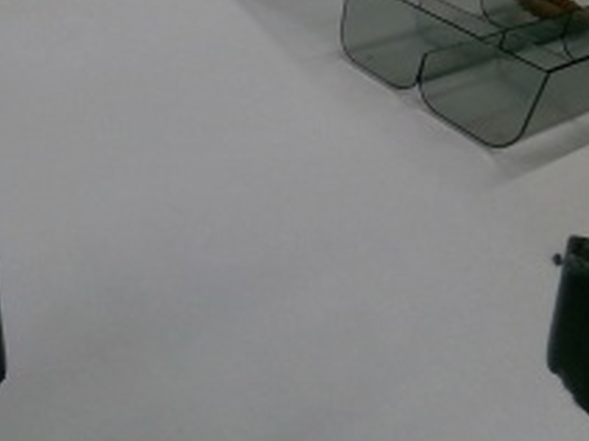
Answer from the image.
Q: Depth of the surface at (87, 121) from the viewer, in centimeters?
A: I'd say 27.4 cm.
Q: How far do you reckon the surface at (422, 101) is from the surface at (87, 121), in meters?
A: That's roughly 0.169 m.
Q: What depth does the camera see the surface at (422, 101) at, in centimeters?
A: Maybe 32.3 cm.
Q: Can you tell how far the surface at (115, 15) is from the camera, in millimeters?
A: That's 365 mm.
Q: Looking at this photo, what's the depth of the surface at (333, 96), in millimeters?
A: Approximately 317 mm.
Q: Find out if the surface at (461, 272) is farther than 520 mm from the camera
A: no
